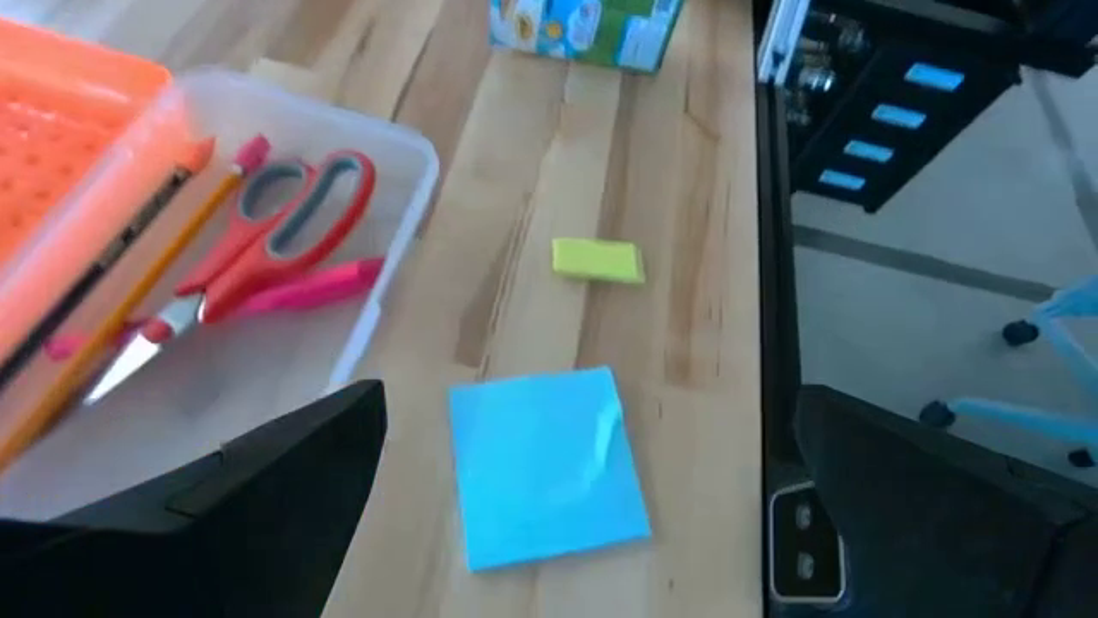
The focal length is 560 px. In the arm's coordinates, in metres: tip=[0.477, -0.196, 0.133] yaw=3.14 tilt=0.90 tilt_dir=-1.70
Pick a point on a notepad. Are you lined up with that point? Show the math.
Notepad: at (548, 467)
Where the gripper would land if it went straight down: (526, 535)
Offset right in the picture: about 0.009 m
Offset up in the picture: about 0.027 m
Picture right, in the arm's axes = (cos(yaw), sin(yaw)) = (cos(3.14), sin(3.14)) = (-1.000, 0.002)
Picture up, in the arm's axes = (-sin(yaw), cos(yaw)) = (-0.002, -1.000)
Move = offset right * picture right + offset up * picture up = 0.009 * (-1.000, 0.002) + 0.027 * (-0.002, -1.000) = (-0.009, -0.027) m
New position = tip + move = (0.477, -0.196) + (-0.009, -0.027) = (0.468, -0.223) m
Distance to move = sqrt((-0.009)^2 + (-0.027)^2) = 0.028 m
Lined up (within 0.02 m)? 0.028 >= 0.02, so no
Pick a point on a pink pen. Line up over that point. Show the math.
Pink pen: at (302, 294)
Where the gripper would land if it went straight down: (526, 535)
Offset right in the picture: about -0.105 m
Offset up in the picture: about 0.096 m
Picture right, in the arm's axes = (cos(yaw), sin(yaw)) = (cos(3.14), sin(3.14)) = (-1.000, 0.002)
Picture up, in the arm's axes = (-sin(yaw), cos(yaw)) = (-0.002, -1.000)
Move = offset right * picture right + offset up * picture up = -0.105 * (-1.000, 0.002) + 0.096 * (-0.002, -1.000) = (0.105, -0.096) m
New position = tip + move = (0.477, -0.196) + (0.105, -0.096) = (0.582, -0.292) m
Distance to move = sqrt(0.105^2 + (-0.096)^2) = 0.142 m
Lined up before the move (within 0.02 m)? 0.142 >= 0.02, so no
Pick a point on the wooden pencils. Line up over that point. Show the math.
Wooden pencils: at (155, 258)
Where the gripper would land if it went straight down: (526, 535)
Offset right in the picture: about -0.175 m
Offset up in the picture: about 0.113 m
Picture right, in the arm's axes = (cos(yaw), sin(yaw)) = (cos(3.14), sin(3.14)) = (-1.000, 0.002)
Picture up, in the arm's axes = (-sin(yaw), cos(yaw)) = (-0.002, -1.000)
Move = offset right * picture right + offset up * picture up = -0.175 * (-1.000, 0.002) + 0.113 * (-0.002, -1.000) = (0.175, -0.113) m
New position = tip + move = (0.477, -0.196) + (0.175, -0.113) = (0.652, -0.309) m
Distance to move = sqrt(0.175^2 + (-0.113)^2) = 0.208 m
Lined up before the move (within 0.02 m)? 0.208 >= 0.02, so no
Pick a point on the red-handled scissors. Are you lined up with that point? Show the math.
Red-handled scissors: at (258, 217)
Where the gripper would land if it went straight down: (526, 535)
Offset right in the picture: about -0.135 m
Offset up in the picture: about 0.138 m
Picture right, in the arm's axes = (cos(yaw), sin(yaw)) = (cos(3.14), sin(3.14)) = (-1.000, 0.002)
Picture up, in the arm's axes = (-sin(yaw), cos(yaw)) = (-0.002, -1.000)
Move = offset right * picture right + offset up * picture up = -0.135 * (-1.000, 0.002) + 0.138 * (-0.002, -1.000) = (0.135, -0.138) m
New position = tip + move = (0.477, -0.196) + (0.135, -0.138) = (0.612, -0.334) m
Distance to move = sqrt(0.135^2 + (-0.138)^2) = 0.193 m
Lined up (within 0.02 m)? 0.193 >= 0.02, so no
